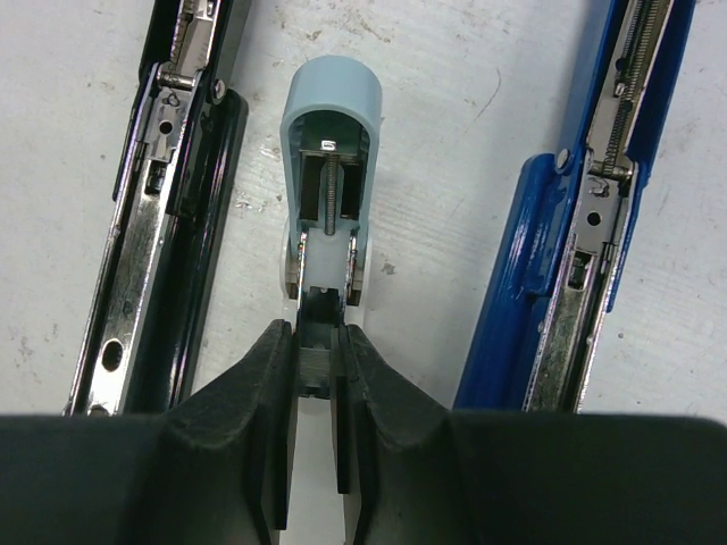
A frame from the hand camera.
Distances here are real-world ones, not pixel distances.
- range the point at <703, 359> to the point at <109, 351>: 19.4 centimeters
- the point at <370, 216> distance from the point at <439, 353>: 5.3 centimeters
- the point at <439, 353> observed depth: 17.3 centimeters
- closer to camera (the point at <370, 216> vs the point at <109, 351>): the point at <109, 351>
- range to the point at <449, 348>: 17.3 centimeters
